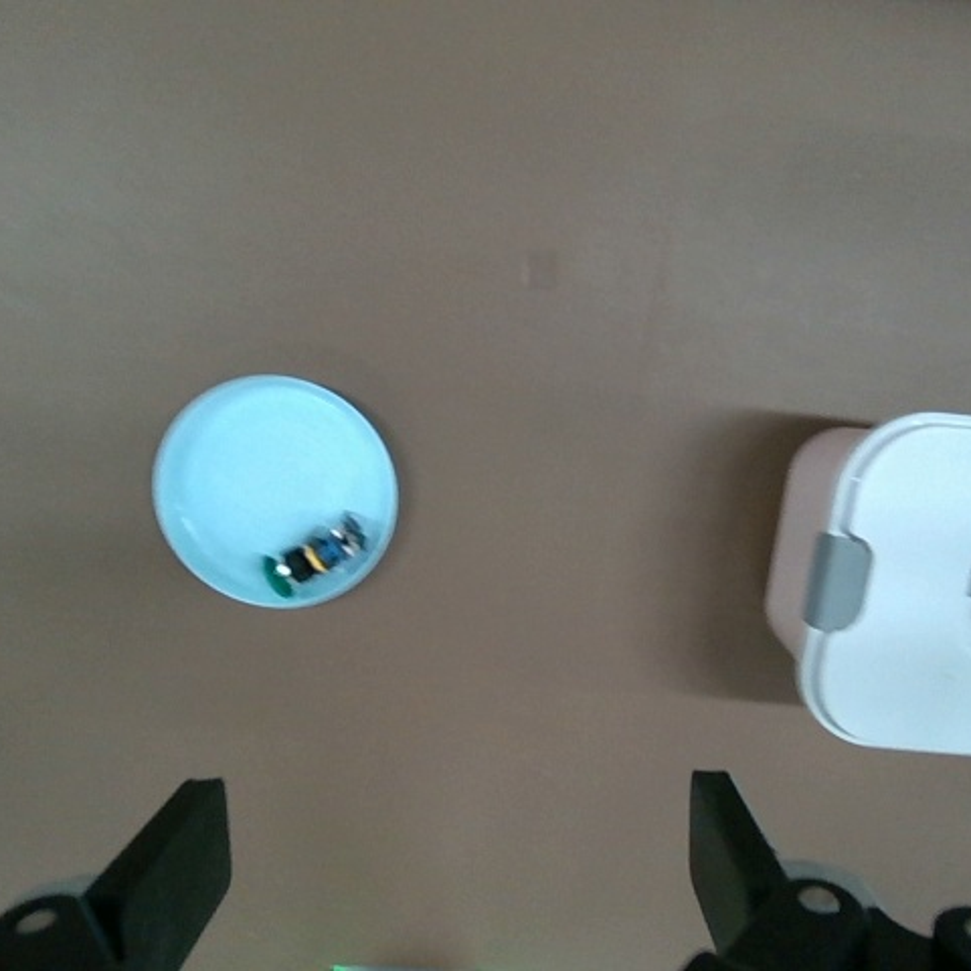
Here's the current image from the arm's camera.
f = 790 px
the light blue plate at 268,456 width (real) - 188 mm
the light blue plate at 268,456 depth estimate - 623 mm
